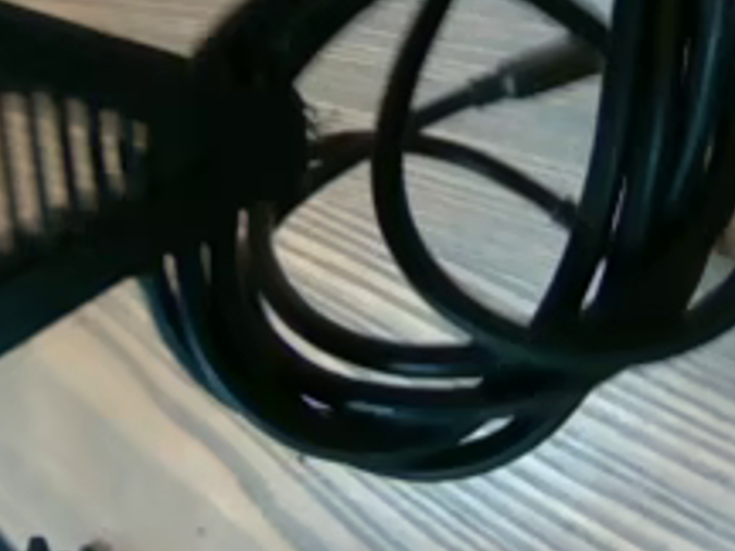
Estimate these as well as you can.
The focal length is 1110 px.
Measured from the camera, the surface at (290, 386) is 19 cm away.
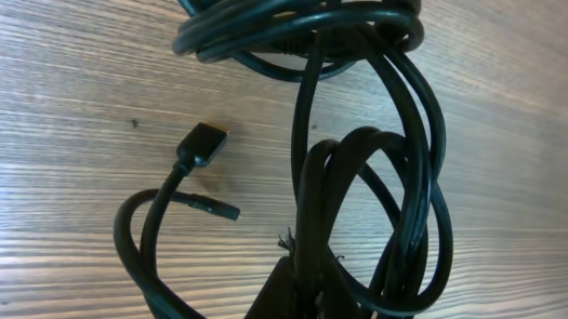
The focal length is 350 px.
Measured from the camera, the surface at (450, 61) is 23 cm away.
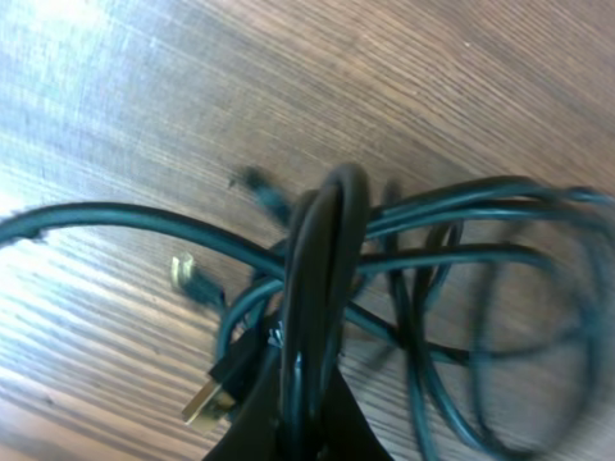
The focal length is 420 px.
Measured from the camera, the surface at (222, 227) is 21 cm away.
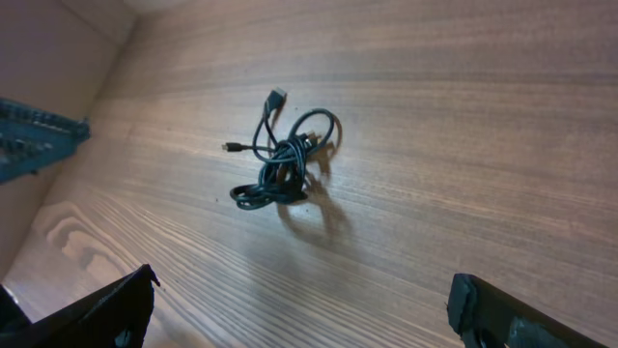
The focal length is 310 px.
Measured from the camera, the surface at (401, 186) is 35 cm away.
